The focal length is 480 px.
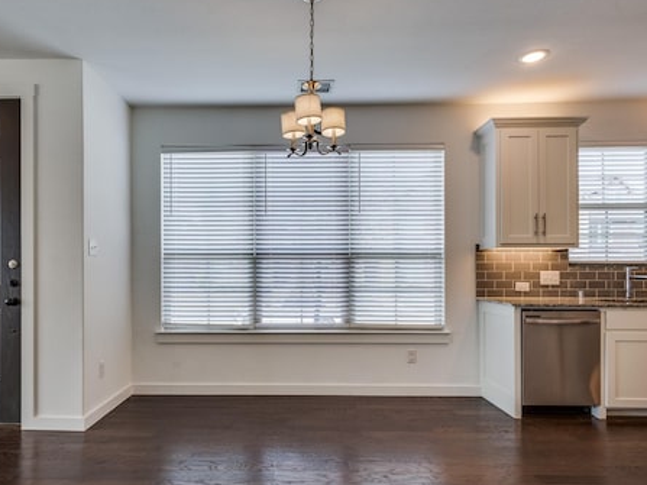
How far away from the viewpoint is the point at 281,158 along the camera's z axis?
4471 millimetres

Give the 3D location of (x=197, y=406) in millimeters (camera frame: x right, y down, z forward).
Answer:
(-1068, 1386, 3908)

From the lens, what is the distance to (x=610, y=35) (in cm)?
328

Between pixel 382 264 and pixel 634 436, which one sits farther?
pixel 382 264

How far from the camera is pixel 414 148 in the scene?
4.54 meters

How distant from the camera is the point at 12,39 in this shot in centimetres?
302

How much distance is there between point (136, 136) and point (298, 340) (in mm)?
2423

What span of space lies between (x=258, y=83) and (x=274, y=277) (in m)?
1.70

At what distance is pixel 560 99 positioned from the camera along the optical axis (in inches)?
176

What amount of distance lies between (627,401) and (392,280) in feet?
6.63

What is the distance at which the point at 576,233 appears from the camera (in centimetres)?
427

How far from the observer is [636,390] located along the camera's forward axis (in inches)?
154

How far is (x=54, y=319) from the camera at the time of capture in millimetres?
3236

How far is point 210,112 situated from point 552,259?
11.2ft

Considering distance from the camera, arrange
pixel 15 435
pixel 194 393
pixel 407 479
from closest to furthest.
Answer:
pixel 407 479 < pixel 15 435 < pixel 194 393

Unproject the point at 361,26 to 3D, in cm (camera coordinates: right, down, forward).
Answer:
(22, -131, 302)

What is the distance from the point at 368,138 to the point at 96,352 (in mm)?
2984

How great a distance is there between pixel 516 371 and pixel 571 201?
152cm

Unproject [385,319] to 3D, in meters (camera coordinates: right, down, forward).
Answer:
(0.56, 0.71, 4.47)

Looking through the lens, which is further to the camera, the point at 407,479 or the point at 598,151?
the point at 598,151

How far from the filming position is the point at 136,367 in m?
4.25

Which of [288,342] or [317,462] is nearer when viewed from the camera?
[317,462]

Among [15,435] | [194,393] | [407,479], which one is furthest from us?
[194,393]
